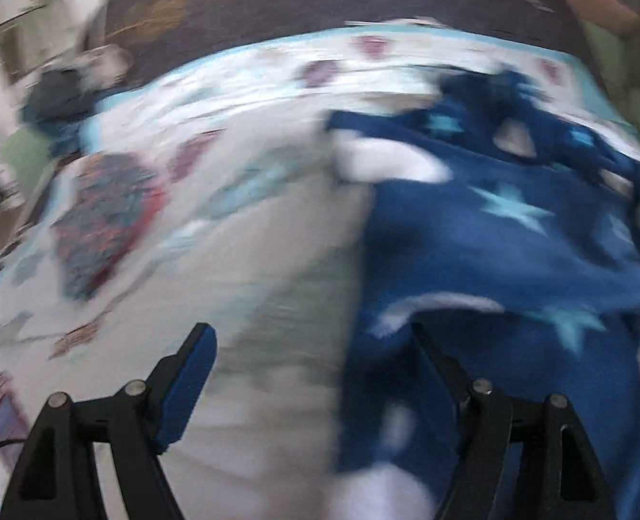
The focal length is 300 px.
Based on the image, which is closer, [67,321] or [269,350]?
[269,350]

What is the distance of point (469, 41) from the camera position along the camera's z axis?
515 mm

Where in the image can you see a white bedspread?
(234, 179)

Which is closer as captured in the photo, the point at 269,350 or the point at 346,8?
the point at 269,350

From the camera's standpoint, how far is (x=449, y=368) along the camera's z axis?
79 mm

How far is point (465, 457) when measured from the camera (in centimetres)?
4.8

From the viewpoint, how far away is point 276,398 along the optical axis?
0.123m

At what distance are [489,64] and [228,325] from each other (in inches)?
29.91

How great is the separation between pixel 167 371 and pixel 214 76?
0.810 m

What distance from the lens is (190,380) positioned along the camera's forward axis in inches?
3.23

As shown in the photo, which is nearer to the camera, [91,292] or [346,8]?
[91,292]

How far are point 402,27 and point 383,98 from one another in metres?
0.442

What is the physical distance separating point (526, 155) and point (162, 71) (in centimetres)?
102.1

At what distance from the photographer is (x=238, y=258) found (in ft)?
0.614

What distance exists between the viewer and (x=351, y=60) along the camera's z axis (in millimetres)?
557

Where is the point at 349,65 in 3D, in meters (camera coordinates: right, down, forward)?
(0.070, -0.437, 0.559)

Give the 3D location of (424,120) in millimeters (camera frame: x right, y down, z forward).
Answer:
(91, -121, 225)

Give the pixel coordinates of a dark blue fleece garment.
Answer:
[511, 247]

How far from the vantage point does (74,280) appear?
0.327 m
